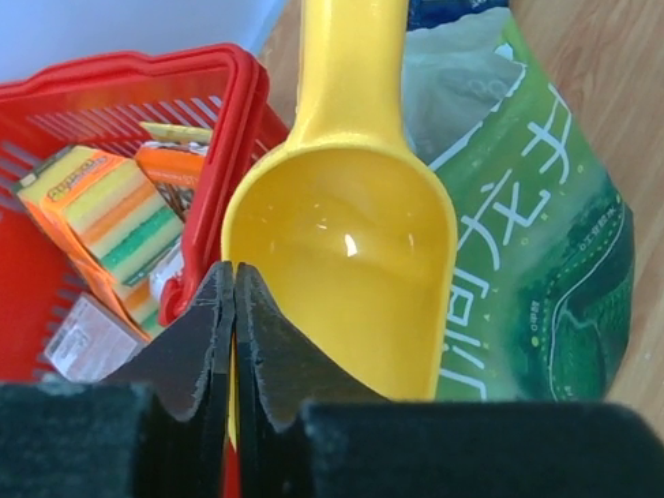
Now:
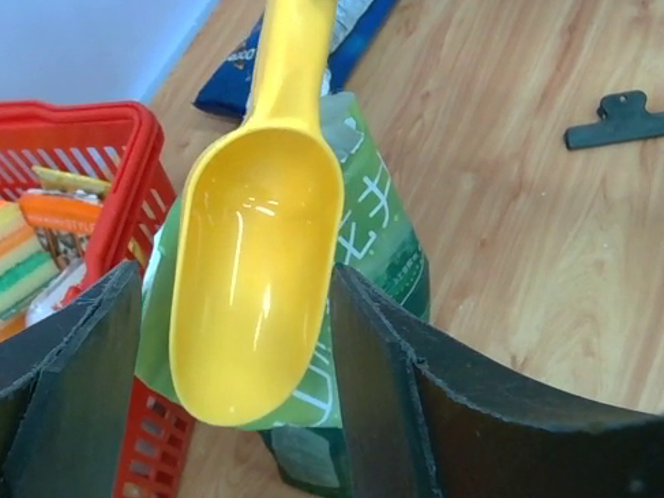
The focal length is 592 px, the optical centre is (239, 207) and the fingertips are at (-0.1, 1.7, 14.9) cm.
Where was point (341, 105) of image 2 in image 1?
[492, 26]
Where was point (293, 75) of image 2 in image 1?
[345, 70]
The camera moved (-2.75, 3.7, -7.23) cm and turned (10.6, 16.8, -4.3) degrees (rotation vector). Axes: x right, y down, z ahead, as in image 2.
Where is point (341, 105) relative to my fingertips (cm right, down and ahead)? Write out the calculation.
Match in image 1: (492, 26)
Lens distortion: small
Corrected for the turn = (492, 26) rotated by (-10.6, -16.8, 4.3) degrees = (307, 161)
Shift in y = 161 - 105 = 56 px
Pixels from centre = 161 - 207 = -46 px
Depth = (focal length * move down - pixels from centre * move ahead) / shift = (592 * 3.7 - (-46) * (-7.23)) / 56 = (2190.4 - 332.58) / 56 = 1857.82 / 56 = 33.2 cm
Right of the camera = (x - centre x) * depth / focal length = (341 - 239) * 33.2 / 592 = 5.7 cm
Down from the camera = (y - centre y) * depth / focal length = (105 - 207) * 33.2 / 592 = -5.7 cm
Offset = (right, down, depth) - fingertips = (5.7, -5.7, 33.2) - (-0.1, 1.7, 14.9) = (5.8, -7.4, 18.3) cm
Would closing now pinch that exact spot? no
